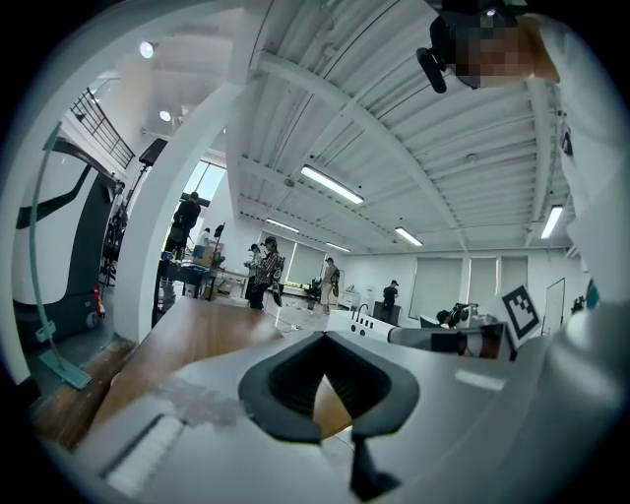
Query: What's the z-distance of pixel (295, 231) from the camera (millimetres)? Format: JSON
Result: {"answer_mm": 5268}
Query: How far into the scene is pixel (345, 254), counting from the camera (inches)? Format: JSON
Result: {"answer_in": 215.7}
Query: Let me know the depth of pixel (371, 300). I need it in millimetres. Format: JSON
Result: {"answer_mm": 4842}
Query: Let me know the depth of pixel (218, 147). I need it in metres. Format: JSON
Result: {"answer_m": 4.515}
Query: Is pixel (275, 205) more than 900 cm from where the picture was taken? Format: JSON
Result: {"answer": false}
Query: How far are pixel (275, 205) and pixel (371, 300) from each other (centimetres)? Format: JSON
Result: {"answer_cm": 437.3}
